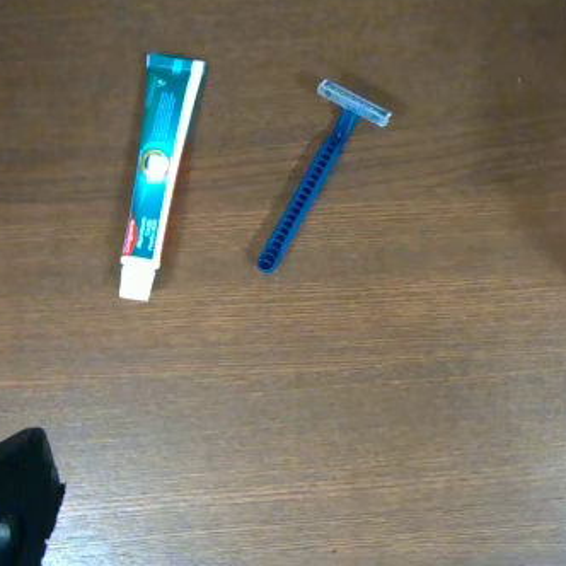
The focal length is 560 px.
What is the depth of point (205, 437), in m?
0.315
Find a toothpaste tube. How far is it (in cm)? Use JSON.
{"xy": [174, 74], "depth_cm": 32.7}
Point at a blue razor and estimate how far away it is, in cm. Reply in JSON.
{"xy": [355, 106], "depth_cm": 31.6}
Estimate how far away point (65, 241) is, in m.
0.329
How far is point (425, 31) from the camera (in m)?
0.330
